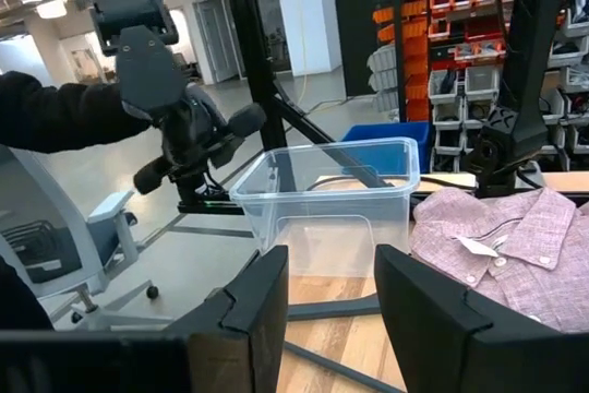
How far must the fingertips go to be at the pink cloth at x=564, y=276? No need to be exact.
36 centimeters
